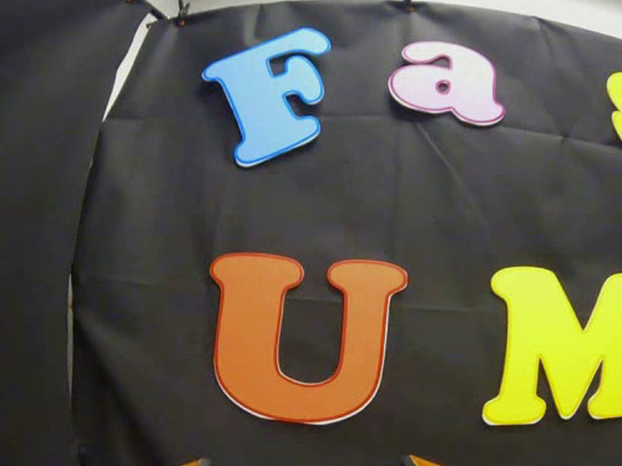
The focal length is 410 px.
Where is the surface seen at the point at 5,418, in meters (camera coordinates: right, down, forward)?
(-0.491, 0.300, 0.418)

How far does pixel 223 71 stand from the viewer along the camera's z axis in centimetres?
74.3

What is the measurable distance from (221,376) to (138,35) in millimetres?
871

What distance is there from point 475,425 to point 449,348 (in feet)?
0.51

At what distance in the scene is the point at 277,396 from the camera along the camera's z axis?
563 millimetres

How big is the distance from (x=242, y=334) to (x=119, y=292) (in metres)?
0.23

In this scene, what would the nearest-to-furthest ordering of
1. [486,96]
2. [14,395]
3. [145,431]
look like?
[14,395] < [145,431] < [486,96]

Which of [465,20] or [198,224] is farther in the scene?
[465,20]

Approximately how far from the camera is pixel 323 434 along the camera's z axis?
21.20 inches

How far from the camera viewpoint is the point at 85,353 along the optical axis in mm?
585

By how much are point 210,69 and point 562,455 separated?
1064mm

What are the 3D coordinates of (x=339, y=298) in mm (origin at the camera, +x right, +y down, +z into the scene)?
(45, 116, 611)

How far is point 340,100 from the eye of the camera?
2.336 ft

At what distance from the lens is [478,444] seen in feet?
1.67

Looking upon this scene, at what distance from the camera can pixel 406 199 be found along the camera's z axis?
0.65 m

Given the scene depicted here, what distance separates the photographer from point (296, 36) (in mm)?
755

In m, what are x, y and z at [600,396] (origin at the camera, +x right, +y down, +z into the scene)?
(0.501, 0.297, 0.492)

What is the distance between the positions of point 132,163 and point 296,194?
32.0cm

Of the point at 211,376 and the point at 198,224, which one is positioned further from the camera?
the point at 198,224

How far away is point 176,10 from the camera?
2.737ft

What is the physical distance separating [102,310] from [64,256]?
12.9cm

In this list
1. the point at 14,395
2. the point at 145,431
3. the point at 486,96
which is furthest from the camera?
the point at 486,96
